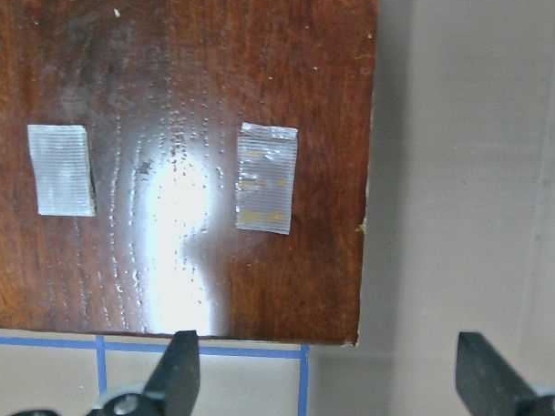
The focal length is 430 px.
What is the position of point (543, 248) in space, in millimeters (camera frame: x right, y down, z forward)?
(294, 44, 463)

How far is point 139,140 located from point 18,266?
0.369 ft

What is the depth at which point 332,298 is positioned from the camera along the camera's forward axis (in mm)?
256

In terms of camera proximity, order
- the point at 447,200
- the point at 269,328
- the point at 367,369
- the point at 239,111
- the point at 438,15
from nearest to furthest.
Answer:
the point at 239,111 < the point at 269,328 < the point at 438,15 < the point at 447,200 < the point at 367,369

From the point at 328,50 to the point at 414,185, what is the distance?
25.3cm

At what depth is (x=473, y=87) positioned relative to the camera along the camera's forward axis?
1.377ft

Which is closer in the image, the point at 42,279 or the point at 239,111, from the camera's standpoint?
the point at 239,111

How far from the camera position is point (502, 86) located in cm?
41.8

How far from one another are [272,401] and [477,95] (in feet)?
1.360

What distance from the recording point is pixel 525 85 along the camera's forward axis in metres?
0.416

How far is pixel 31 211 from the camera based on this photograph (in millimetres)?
261

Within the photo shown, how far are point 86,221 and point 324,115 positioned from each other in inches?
6.11

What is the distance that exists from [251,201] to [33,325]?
0.537 ft

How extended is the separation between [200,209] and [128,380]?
36.4 centimetres

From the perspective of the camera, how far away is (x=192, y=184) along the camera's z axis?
0.251m

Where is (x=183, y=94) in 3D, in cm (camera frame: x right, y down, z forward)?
(-5.3, -6.4, 24.1)

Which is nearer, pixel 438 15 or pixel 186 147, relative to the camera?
pixel 186 147

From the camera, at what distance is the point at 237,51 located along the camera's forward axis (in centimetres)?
23.4

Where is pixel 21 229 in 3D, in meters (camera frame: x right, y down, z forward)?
(-0.156, 0.013, 0.263)

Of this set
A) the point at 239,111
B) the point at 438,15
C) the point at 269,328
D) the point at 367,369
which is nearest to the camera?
the point at 239,111

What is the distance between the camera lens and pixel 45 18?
0.238 metres

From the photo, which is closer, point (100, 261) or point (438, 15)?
point (100, 261)

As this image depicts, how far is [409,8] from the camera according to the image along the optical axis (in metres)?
0.408
